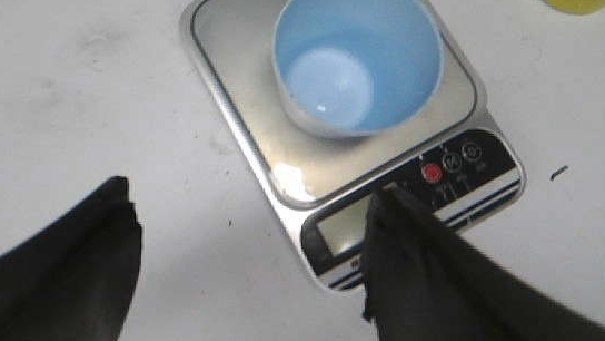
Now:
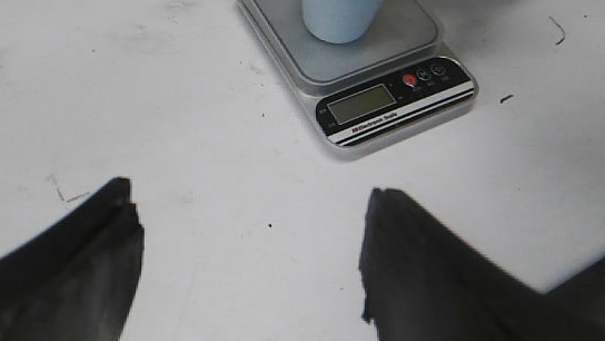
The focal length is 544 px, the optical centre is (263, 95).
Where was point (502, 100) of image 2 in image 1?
[552, 177]
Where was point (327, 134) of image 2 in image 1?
[317, 272]
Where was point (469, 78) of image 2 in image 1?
[514, 162]
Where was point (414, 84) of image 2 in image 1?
[438, 179]
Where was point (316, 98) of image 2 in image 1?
[301, 214]
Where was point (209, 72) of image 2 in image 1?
[152, 159]
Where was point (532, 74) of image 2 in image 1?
[594, 125]
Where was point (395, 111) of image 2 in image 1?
hidden
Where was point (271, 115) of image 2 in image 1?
[242, 225]
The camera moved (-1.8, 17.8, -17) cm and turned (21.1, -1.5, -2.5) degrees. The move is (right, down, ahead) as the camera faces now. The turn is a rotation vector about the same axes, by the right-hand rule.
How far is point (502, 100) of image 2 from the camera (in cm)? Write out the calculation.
In image 1: (552, 177)
Lens distortion: small
Corrected for the turn = (552, 177) rotated by (-21.1, 1.5, 2.5) degrees = (605, 424)
Shift in y = 424 - 100 = 324 px
Pixels from centre = 424 - 95 = 329 px
Depth = (focal length × move down - pixels from centre × move ahead) / shift = (544 × 17.8 - 329 × (-17)) / 324 = (9683.2 - (-5593)) / 324 = 15276.2 / 324 = 47.1 cm
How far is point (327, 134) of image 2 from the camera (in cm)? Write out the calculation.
In image 1: (317, 272)
Lens distortion: small
Corrected for the turn = (317, 272) rotated by (-21.1, 1.5, 2.5) degrees = (331, 542)
Shift in y = 542 - 134 = 408 px
Pixels from centre = 542 - 95 = 447 px
Depth = (focal length × move down - pixels from centre × move ahead) / shift = (544 × 17.8 - 447 × (-17)) / 408 = (9683.2 - (-7599)) / 408 = 17282.2 / 408 = 42.4 cm
